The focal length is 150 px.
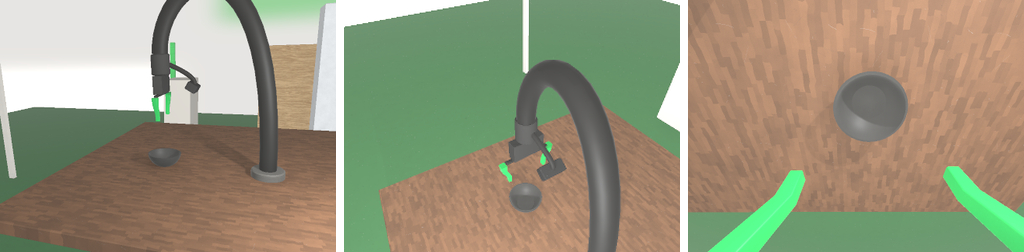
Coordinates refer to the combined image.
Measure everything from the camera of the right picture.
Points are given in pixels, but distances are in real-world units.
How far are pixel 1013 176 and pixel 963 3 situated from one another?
1.187ft

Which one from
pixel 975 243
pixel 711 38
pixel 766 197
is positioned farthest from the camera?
pixel 975 243

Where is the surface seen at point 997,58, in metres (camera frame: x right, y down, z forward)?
(0.198, -0.094, 0.206)

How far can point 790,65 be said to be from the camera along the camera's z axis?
0.214m

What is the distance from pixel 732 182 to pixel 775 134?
17.3cm

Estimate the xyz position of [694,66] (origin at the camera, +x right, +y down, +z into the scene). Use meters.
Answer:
(-0.224, -0.081, 0.217)

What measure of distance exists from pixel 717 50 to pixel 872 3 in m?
0.211

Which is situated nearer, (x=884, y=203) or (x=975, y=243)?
(x=884, y=203)

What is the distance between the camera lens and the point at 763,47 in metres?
0.205

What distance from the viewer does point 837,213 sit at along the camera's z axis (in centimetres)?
149.1

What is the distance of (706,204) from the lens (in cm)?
36.0

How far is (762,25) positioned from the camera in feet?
0.634

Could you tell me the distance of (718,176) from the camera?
1.038 ft

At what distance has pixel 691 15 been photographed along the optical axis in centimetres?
19.0

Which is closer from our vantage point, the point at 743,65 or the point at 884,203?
the point at 743,65

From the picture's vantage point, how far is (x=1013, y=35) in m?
0.194

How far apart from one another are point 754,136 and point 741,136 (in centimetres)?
2.2
